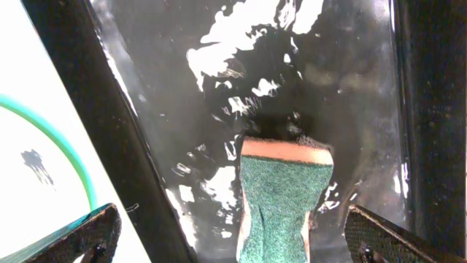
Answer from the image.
To center the gripper on the green sponge at pixel <284, 185>, go left or right? Tell me briefly. I'm going with right.
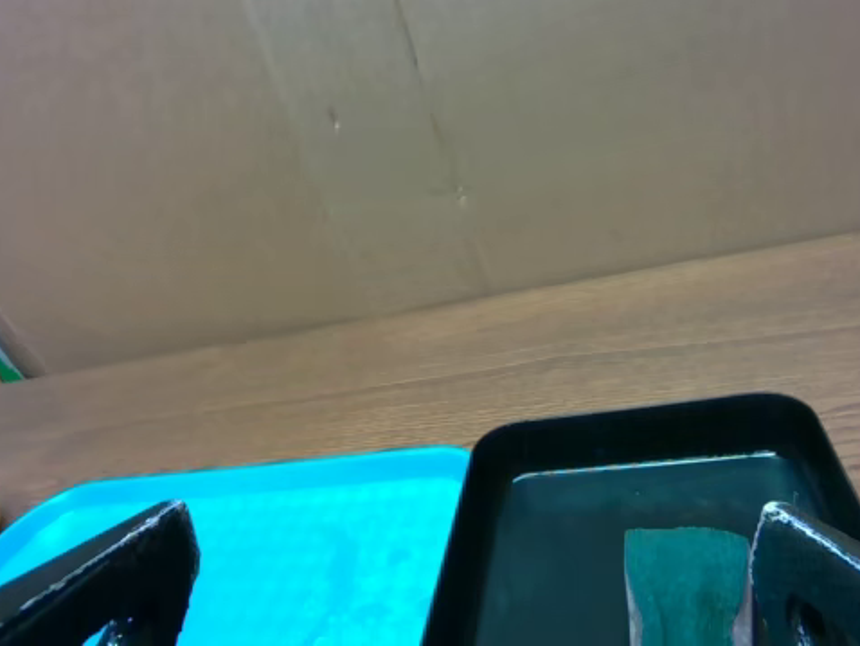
To center the gripper on the turquoise tray at pixel <322, 529>, go left or right? Tell me briefly. I'm going with left.
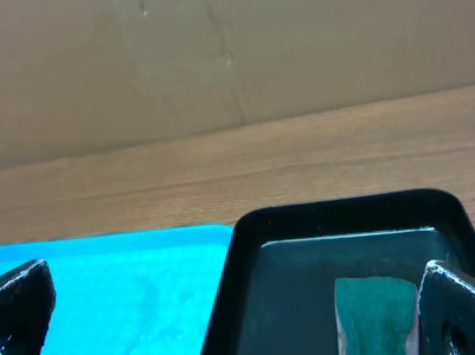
To center the gripper on the green sponge at pixel <376, 301>, go left or right? Tell me briefly. I'm going with right.
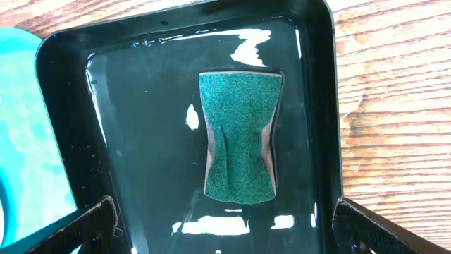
To center the gripper on the black tray at pixel <120, 67>, go left or right? Tell me briefly. I'm going with left.
